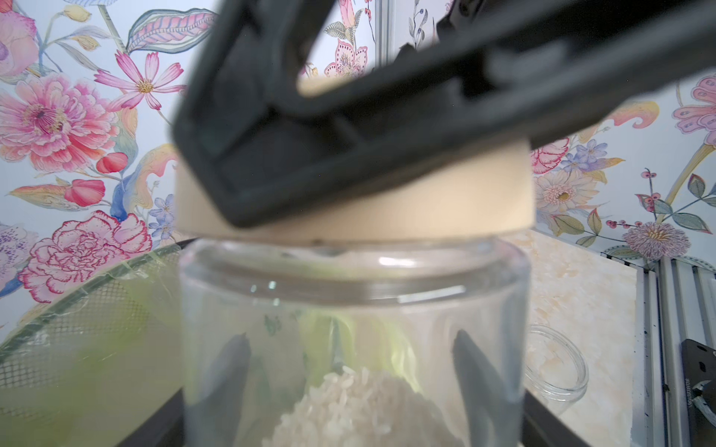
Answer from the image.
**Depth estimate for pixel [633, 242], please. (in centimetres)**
It's 56.4 cm away.

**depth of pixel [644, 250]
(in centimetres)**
I'd say 55.8 cm.

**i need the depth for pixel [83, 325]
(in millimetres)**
Looks like 198 mm.

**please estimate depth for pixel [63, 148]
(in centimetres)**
That's 34.2 cm.

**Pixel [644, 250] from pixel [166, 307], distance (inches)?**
34.8 in

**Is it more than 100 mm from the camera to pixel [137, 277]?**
yes

